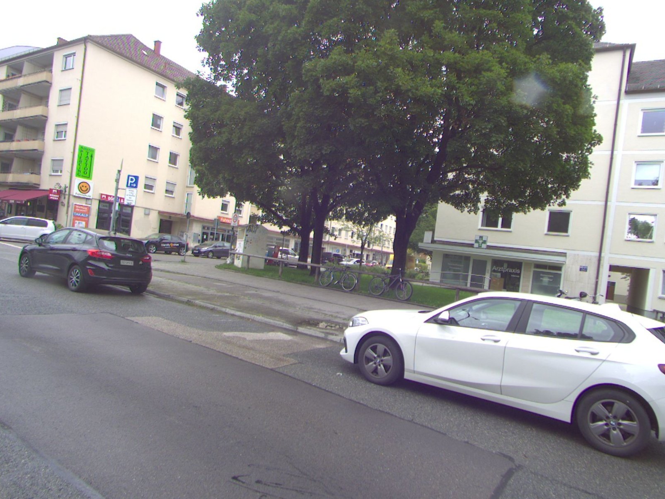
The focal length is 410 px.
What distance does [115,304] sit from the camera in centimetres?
887

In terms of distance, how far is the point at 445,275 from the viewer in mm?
28368

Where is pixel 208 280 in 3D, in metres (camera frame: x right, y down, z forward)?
(-4.34, 1.05, 14.69)

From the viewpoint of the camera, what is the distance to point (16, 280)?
10323mm

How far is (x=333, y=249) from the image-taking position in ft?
209

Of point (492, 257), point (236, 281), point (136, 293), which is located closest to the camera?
point (136, 293)

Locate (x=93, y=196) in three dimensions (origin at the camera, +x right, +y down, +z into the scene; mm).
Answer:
(-19112, -4010, 34051)

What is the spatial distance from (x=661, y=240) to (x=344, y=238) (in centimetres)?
4634

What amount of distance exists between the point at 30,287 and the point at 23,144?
34.7 m

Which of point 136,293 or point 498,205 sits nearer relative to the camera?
point 136,293

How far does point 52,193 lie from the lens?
107ft

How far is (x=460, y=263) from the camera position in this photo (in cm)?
2783

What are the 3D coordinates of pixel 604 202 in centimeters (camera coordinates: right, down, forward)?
(1614, -266, 2361)

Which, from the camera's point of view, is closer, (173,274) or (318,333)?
(173,274)

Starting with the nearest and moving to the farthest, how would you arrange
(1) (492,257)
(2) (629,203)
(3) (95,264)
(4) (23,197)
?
(3) (95,264)
(2) (629,203)
(1) (492,257)
(4) (23,197)

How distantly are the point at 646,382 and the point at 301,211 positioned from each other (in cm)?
2205

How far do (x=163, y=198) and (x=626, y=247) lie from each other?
36.8 meters

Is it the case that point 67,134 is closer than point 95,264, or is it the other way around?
point 95,264

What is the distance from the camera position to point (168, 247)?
102 ft

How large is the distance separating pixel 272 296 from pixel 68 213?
91.1 ft

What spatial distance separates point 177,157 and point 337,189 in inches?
1229

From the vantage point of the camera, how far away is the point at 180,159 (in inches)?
1592

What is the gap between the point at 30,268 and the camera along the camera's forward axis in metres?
11.0
